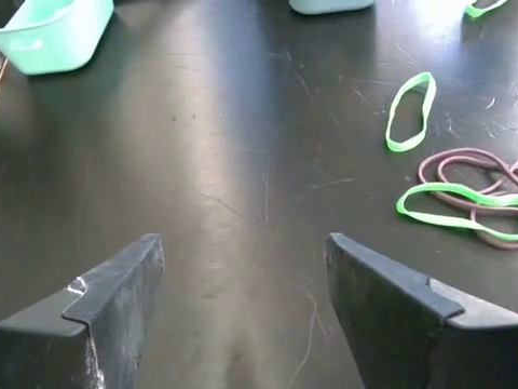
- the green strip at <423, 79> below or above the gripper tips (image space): above
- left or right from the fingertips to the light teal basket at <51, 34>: left
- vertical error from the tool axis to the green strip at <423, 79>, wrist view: up by 4 cm
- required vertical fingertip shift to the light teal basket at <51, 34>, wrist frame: up by 8 cm
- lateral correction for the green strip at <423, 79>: right by 15 cm
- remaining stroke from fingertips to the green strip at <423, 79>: 20 cm
